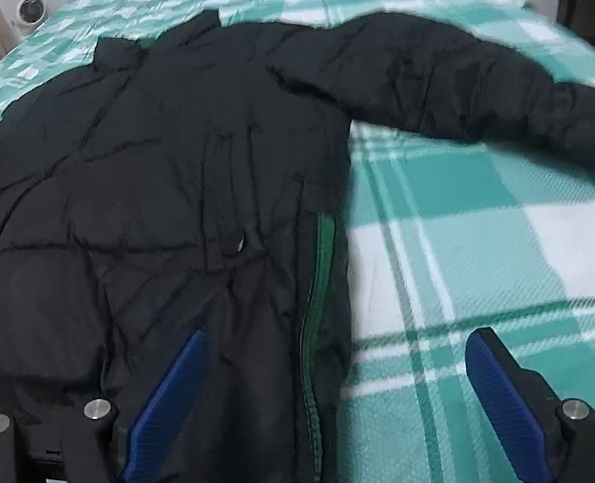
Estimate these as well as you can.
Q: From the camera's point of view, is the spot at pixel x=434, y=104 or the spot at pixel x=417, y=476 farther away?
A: The spot at pixel x=434, y=104
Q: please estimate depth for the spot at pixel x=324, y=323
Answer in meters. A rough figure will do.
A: 0.16 m
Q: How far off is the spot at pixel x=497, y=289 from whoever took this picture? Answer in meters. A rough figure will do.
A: 0.19 m
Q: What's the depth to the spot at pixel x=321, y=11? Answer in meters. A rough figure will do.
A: 0.58 m
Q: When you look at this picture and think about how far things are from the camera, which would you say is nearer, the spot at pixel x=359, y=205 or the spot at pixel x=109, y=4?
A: The spot at pixel x=359, y=205
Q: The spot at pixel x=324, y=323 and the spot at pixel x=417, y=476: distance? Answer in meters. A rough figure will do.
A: 0.08 m
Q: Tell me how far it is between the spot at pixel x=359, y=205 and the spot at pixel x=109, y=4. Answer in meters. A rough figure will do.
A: 1.39 m
